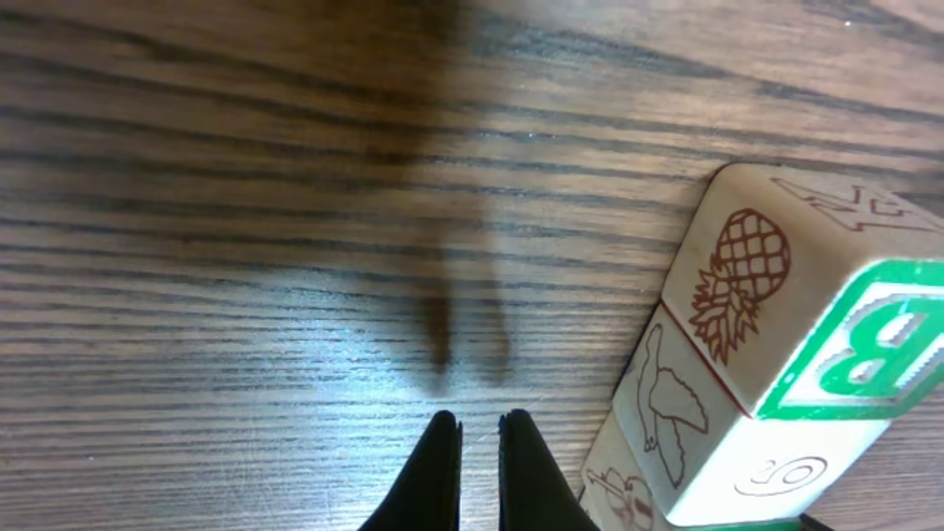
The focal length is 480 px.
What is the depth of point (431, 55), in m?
0.064
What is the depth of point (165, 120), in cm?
6.3
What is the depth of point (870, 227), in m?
0.063
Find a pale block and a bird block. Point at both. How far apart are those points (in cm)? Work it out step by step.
Pale block: at (804, 288), depth ≈ 6.3 cm
Bird block: at (617, 500), depth ≈ 10.7 cm
Gap across the image ≈ 5.1 cm
Depth gap = 10.7 - 6.3 = 4.4 cm
Distance = √(gap across the image² + depth gap²) = √(5.1² + 4.4²) = 6.7 cm
